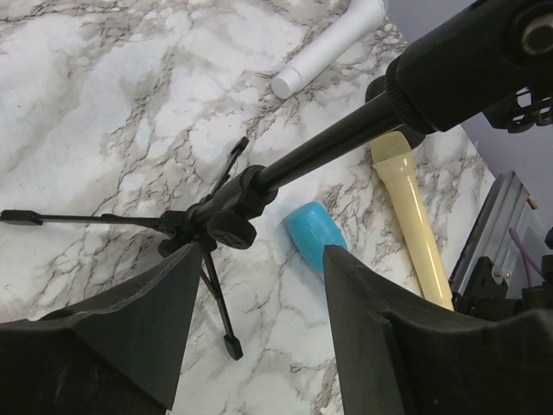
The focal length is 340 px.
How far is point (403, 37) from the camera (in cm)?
53.4
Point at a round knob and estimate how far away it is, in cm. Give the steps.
Location: (229, 228)
Edge pixels: (210, 219), (253, 240)
Size in the image = sqrt((253 - 210)^2 + (240 - 219)^2) = 48 px
True size ≈ 2.1 cm
Distance from the camera = focal length * true size / size in the image = 340 * 2.1 / 48 = 14.9 cm
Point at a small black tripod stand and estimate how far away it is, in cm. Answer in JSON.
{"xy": [171, 222], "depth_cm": 22.0}
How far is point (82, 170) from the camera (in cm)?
25.9
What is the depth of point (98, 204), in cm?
26.0
